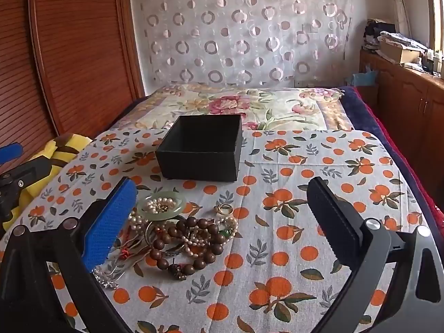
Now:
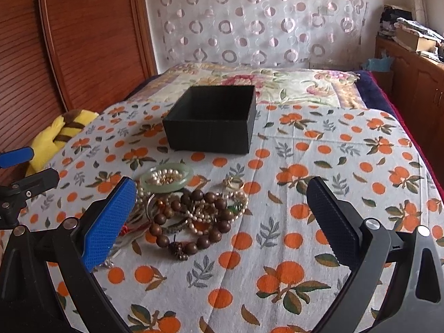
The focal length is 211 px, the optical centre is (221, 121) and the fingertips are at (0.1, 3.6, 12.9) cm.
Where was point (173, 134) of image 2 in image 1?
[166, 164]
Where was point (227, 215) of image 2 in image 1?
[219, 238]
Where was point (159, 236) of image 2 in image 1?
[159, 259]
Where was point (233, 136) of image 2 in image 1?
[221, 165]
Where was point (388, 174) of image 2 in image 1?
[368, 193]
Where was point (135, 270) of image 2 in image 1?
[139, 290]
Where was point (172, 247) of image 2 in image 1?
[171, 269]
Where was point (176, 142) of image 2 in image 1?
[169, 172]
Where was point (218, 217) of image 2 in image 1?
[212, 241]
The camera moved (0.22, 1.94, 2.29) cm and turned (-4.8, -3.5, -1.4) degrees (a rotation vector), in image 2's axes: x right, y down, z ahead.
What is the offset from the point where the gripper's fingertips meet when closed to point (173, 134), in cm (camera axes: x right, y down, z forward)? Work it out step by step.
Same point in image 1: (166, 164)
Lens distortion: too large to triangulate
Depth by eye ≈ 30.9 cm
Right of the camera = (x - centre x) × depth / focal length = (173 - 221) × 30.9 / 211 = -7.0 cm
Down from the camera = (y - centre y) × depth / focal length = (134 - 121) × 30.9 / 211 = 1.9 cm
From the fingertips = (right, down, depth) - fingertips = (-7.0, 1.9, 30.9) - (0.1, 3.6, 12.9) = (-7.1, -1.7, 18.0) cm
Would the fingertips close on that exact spot? no
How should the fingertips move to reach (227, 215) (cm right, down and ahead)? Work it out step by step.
Same point in image 1: (219, 238)
Lens distortion: too large to triangulate
Depth by eye ≈ 20.3 cm
Right of the camera ≈ 0.6 cm
Down from the camera ≈ 9.7 cm
From the fingertips = (right, down, depth) - fingertips = (0.6, 9.7, 20.3) - (0.1, 3.6, 12.9) = (0.5, 6.1, 7.4) cm
Would the fingertips close on that exact spot? no
